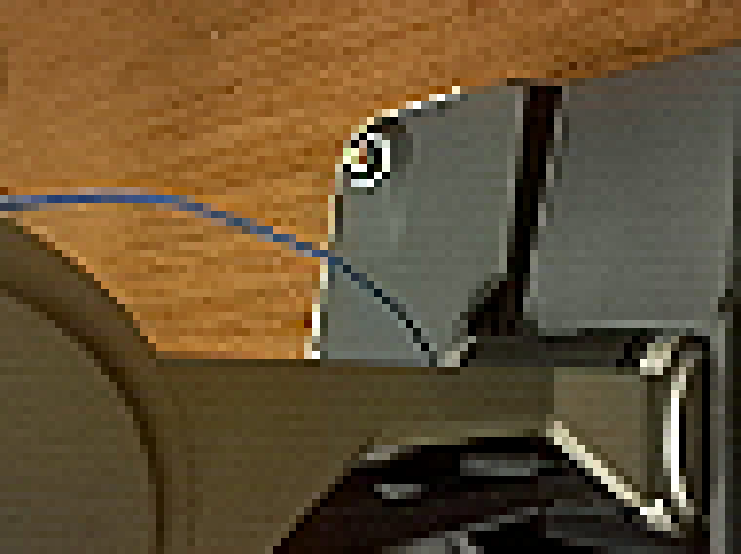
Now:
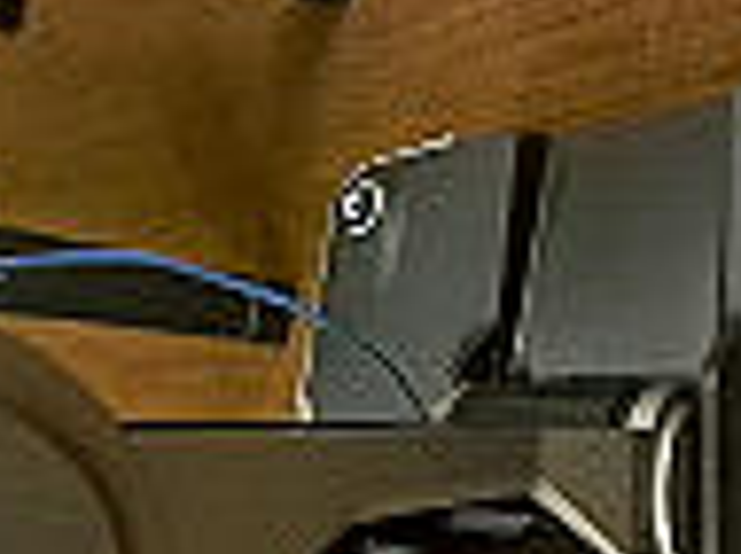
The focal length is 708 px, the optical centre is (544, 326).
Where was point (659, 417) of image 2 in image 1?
[668, 365]
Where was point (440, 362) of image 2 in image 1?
[449, 315]
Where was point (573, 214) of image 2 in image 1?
[583, 165]
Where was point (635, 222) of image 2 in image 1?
[646, 172]
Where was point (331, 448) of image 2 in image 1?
[346, 379]
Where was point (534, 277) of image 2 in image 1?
[543, 229]
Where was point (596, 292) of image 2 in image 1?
[606, 243]
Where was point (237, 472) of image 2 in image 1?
[252, 395]
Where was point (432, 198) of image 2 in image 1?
[440, 152]
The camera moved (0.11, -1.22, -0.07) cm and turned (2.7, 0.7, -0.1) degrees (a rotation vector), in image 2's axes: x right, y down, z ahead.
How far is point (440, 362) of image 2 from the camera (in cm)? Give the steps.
In image 1: (449, 315)
Lens distortion: small
Without the rotation = (449, 315) rotated by (-2.7, -0.7, 0.1) degrees = (440, 348)
Parallax in y = 348 - 362 = -14 px
Pixels from centre = 348 - 326 = 22 px
Depth = (focal length × move down - pixels from centre × move ahead) / parallax = (708 × (-1.22) - 22 × (-0.07)) / (-14) = (-863.76 - (-1.54)) / (-14) = -862.22 / (-14) = 61.6 cm
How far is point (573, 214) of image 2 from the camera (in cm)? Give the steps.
In image 1: (583, 165)
Lens distortion: small
Without the rotation = (583, 165) rotated by (-2.7, -0.7, 0.1) degrees = (574, 200)
Parallax in y = 200 - 214 = -14 px
Pixels from centre = 200 - 326 = -126 px
Depth = (focal length × move down - pixels from centre × move ahead) / parallax = (708 × (-1.22) - (-126) × (-0.07)) / (-14) = (-863.76 - 8.82) / (-14) = -872.58 / (-14) = 62.3 cm
